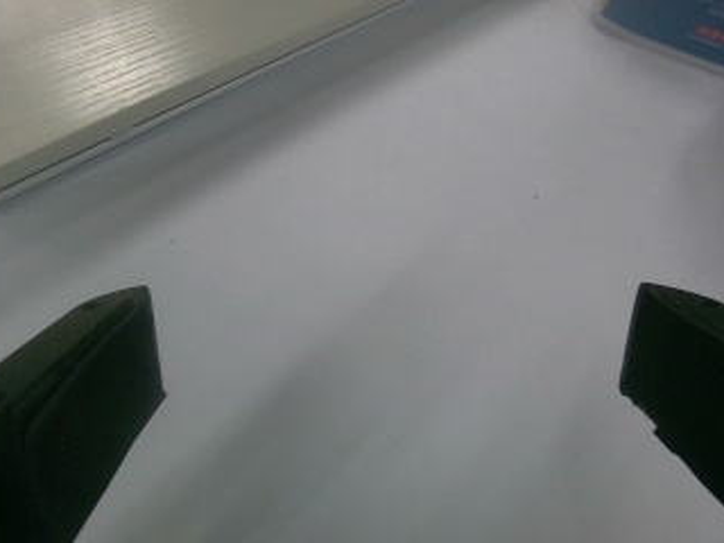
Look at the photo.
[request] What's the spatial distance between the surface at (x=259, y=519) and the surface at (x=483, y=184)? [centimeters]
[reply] 14.6
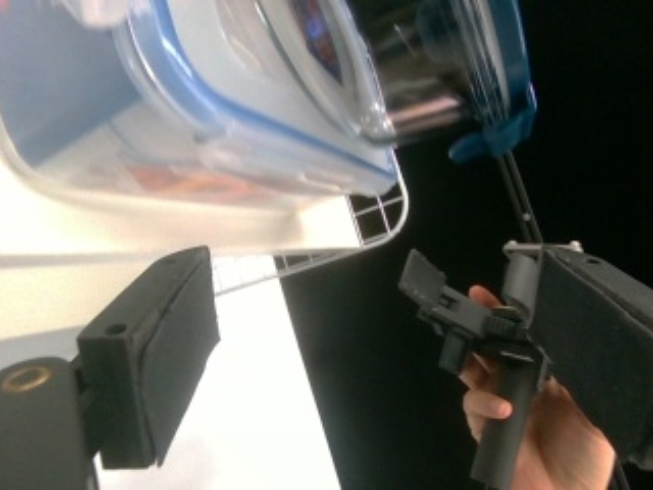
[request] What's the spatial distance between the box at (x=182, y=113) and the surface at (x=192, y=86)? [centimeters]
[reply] 0.7
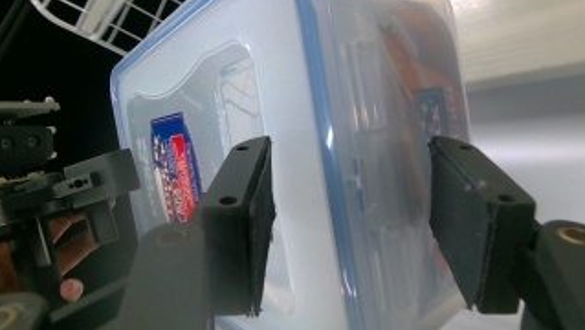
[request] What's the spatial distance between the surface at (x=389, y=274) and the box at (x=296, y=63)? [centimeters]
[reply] 5.3
